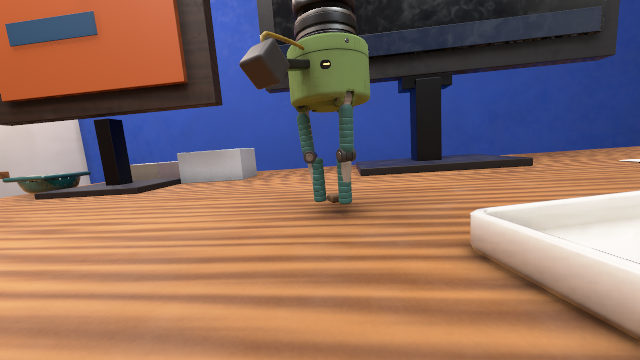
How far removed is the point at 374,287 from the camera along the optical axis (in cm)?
12.3

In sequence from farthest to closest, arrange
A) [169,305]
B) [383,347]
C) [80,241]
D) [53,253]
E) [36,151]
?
[36,151]
[80,241]
[53,253]
[169,305]
[383,347]

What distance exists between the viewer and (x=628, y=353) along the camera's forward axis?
77mm

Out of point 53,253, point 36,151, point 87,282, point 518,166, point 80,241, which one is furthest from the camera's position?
point 36,151

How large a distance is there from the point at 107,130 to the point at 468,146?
165.5cm

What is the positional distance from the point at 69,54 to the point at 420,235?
827 mm

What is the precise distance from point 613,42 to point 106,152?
1.217 meters

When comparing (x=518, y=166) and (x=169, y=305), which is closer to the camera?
(x=169, y=305)

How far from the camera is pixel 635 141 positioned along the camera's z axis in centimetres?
137.0

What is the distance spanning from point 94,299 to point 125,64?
2.048 feet

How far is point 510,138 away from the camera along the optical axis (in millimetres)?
1432

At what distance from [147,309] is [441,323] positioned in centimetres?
13.4

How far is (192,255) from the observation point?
0.180 meters

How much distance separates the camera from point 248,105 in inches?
61.27

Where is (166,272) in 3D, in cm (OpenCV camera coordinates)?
(-9.8, 5.9, 15.6)

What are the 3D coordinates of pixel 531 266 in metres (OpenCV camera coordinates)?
(0.098, 0.040, 0.113)

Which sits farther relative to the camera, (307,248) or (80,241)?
(80,241)

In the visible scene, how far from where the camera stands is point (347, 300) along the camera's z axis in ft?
0.375

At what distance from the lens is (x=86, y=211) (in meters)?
0.379

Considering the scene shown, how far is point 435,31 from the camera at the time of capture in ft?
1.862

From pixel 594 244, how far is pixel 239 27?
1.790m

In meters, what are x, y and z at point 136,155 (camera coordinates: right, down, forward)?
(-1.264, -0.169, 1.680)

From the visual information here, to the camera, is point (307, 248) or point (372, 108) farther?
point (372, 108)
